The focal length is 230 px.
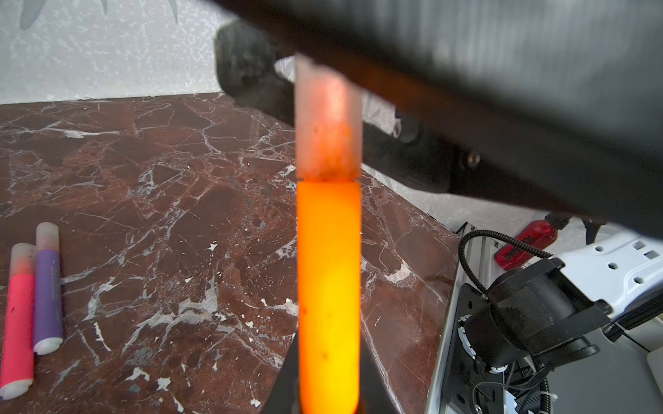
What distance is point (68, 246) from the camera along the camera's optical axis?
0.253 metres

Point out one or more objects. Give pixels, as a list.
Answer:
- slim orange marker pen [328, 286]

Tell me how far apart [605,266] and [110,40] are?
2.651ft

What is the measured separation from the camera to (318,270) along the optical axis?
49 mm

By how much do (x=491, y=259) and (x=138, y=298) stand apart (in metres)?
0.612

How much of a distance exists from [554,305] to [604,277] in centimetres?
5.3

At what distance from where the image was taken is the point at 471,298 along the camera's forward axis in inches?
15.26

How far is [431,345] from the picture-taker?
0.318 metres

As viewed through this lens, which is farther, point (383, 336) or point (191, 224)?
point (191, 224)

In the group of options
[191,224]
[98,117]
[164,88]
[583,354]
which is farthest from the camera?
[164,88]

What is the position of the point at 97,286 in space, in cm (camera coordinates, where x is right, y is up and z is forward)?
(-23.7, -7.7, 23.7)

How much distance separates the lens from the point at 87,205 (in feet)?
0.958

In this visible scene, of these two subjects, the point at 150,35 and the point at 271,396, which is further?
the point at 150,35

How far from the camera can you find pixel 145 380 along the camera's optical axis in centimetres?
20.1

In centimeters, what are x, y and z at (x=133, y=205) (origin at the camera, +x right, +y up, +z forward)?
(-26.6, 0.1, 31.3)

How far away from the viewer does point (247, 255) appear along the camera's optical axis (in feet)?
1.048

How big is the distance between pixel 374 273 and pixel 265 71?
350 mm

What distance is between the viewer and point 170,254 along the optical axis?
0.933 feet
